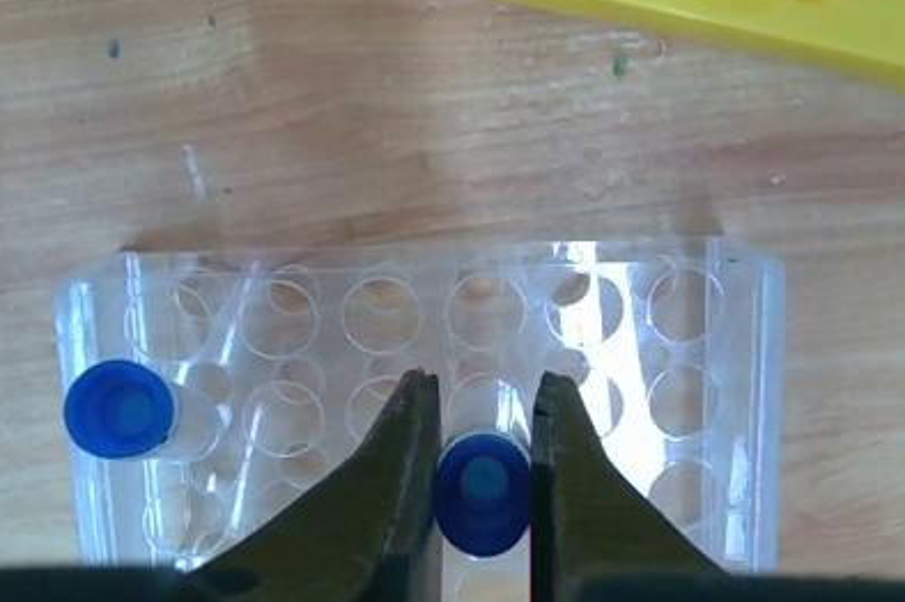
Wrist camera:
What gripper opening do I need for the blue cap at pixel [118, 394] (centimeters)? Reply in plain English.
Measured across, the blue cap at pixel [118, 394] comes to 1.4 cm.
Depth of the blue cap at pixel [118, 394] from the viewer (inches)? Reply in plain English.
The estimated depth of the blue cap at pixel [118, 394] from the camera is 5.2 in.
